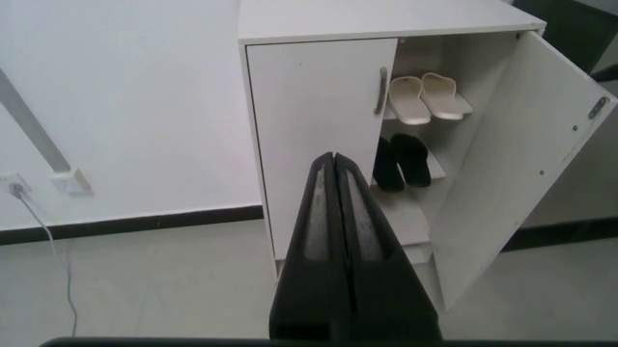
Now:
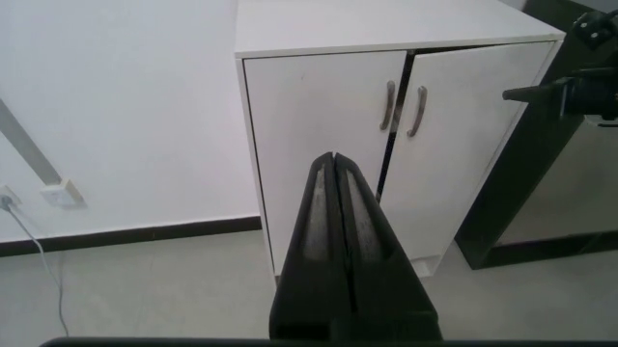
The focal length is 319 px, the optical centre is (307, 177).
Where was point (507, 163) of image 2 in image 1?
hidden
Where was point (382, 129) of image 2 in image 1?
[376, 114]
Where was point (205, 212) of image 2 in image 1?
[208, 201]
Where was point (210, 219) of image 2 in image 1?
[213, 208]
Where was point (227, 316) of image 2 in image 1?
[229, 300]
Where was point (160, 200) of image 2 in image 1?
[165, 188]
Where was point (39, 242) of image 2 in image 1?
[48, 229]
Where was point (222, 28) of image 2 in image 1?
[225, 20]
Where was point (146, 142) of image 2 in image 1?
[152, 131]
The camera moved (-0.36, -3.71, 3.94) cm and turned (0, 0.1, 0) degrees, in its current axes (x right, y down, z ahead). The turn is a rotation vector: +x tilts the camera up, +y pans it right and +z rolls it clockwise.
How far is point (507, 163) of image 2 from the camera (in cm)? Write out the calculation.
Match in image 1: hidden, so can't triangulate
Depth by eye ~ 91.1 cm
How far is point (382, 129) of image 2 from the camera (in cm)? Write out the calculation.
Match in image 1: (376, 114)
Lens distortion: small
With the camera's turn undone = (376, 114) rotated by (0, -0.1, 0) degrees = (375, 114)
Shift in y = 114 - 129 = -15 px
Pixels from centre = 114 - 177 = -63 px
Depth = (focal length * move down - pixels from centre * move ahead) / shift = (319 * (-3.71) - (-63) * 3.94) / (-15) = (-1183.49 - (-248.22)) / (-15) = -935.27 / (-15) = 62.4 cm
